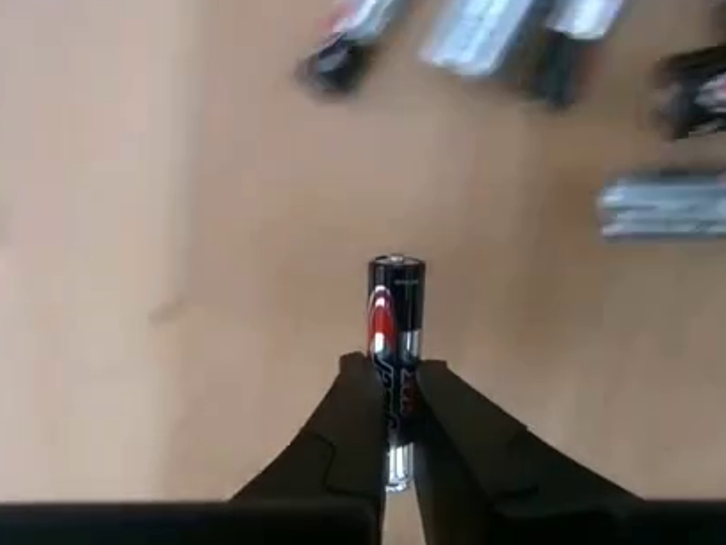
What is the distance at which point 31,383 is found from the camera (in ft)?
0.502

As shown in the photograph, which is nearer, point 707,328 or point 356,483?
point 356,483

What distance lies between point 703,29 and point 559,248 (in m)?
0.046

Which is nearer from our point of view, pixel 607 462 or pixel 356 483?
pixel 356 483

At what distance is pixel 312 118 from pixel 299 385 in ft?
0.200

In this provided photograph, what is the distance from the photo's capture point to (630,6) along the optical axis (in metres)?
0.106

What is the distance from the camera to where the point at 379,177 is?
0.122 meters

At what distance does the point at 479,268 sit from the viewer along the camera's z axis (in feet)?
0.400

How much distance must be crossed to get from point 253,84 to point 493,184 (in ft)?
0.180

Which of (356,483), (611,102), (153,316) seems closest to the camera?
(356,483)

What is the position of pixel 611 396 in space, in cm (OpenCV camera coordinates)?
(5.3, 2.6, 12.2)

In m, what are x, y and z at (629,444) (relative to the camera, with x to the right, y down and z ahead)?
(0.057, 0.037, 0.123)

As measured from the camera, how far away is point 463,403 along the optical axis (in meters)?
0.083

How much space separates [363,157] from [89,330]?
0.274 ft

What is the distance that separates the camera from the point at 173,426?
146 mm

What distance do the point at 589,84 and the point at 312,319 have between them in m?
0.075

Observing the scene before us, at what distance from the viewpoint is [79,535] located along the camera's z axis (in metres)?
0.034

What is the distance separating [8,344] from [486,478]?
0.140 metres

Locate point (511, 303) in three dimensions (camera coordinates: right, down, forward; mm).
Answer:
(31, 7, 122)

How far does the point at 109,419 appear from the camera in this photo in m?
0.150

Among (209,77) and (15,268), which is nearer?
(209,77)

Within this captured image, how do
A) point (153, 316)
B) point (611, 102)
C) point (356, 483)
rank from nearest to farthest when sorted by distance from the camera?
point (356, 483)
point (611, 102)
point (153, 316)

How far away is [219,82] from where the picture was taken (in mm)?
125
